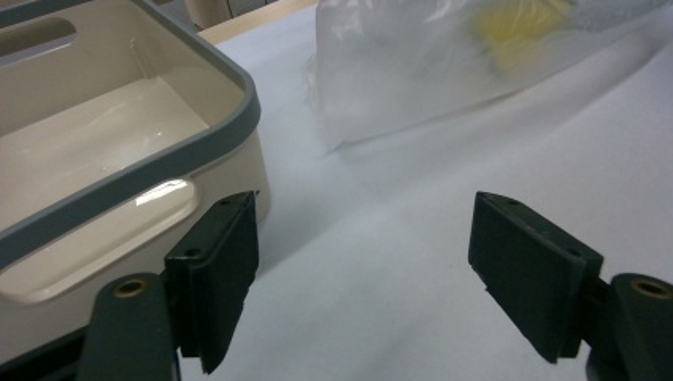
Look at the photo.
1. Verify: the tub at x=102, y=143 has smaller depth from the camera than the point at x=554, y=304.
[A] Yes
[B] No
B
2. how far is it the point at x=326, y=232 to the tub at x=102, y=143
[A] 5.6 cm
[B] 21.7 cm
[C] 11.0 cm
B
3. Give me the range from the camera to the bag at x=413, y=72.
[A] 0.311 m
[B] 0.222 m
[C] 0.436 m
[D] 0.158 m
A
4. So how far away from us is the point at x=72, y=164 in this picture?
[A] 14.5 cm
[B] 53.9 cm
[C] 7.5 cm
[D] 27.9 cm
D
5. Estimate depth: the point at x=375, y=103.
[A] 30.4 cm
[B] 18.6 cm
A
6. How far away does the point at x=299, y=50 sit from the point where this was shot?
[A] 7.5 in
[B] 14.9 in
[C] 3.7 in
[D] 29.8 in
B
